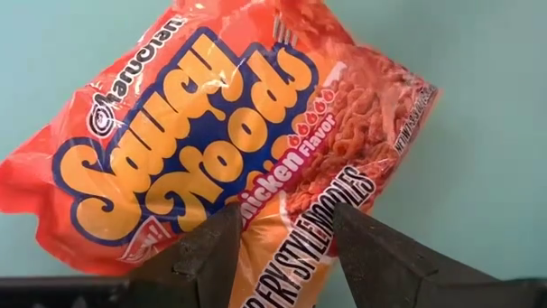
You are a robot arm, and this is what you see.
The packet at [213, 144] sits 4 centimetres from the gripper's fingertips.
